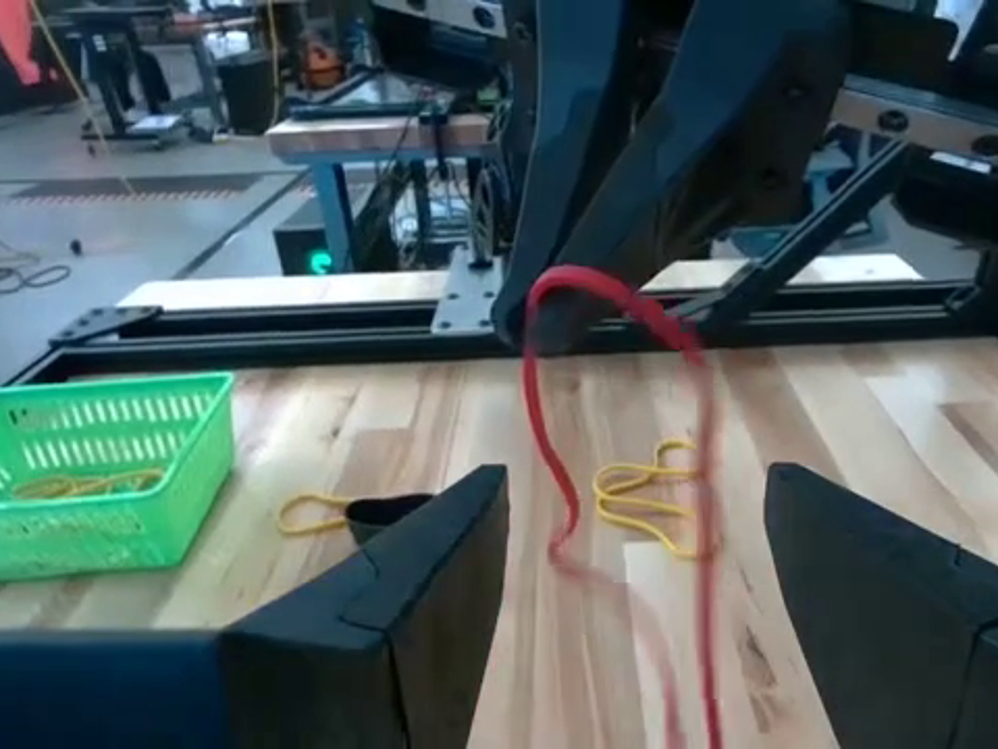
In the photo, does the green basket at [19, 435] appear to the left of the hand? Write 1 for yes and 0 for no.
1

Along the gripper's pointing direction, how far is the fingertip plane from the green basket at [19, 435]? Answer in inches.
10.4 inches

